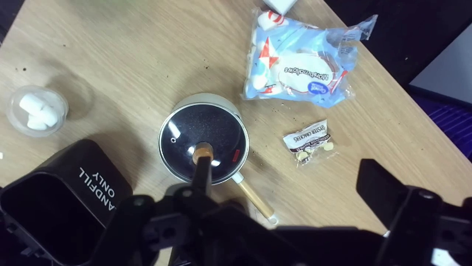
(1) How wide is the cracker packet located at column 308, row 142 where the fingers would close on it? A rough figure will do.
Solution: Roughly 4 inches
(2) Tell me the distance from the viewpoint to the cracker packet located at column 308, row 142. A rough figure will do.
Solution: Roughly 23 inches
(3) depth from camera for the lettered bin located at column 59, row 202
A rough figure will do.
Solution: Roughly 21 inches
